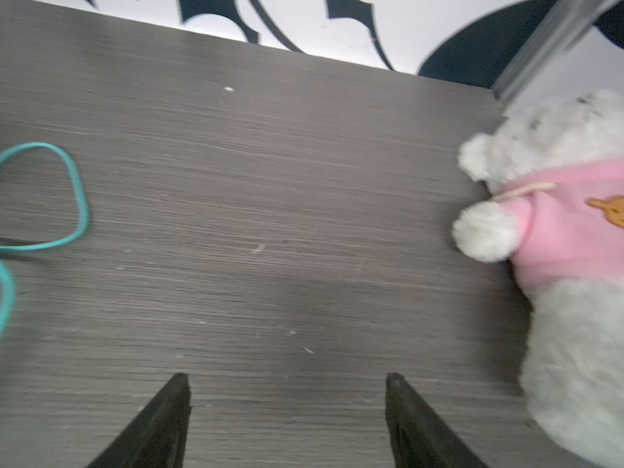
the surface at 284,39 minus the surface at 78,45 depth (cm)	9.0
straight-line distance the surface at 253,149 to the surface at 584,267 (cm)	30.6
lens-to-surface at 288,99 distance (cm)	34.1
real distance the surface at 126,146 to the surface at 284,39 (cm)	29.4
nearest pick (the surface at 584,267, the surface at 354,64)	surface at 584,267
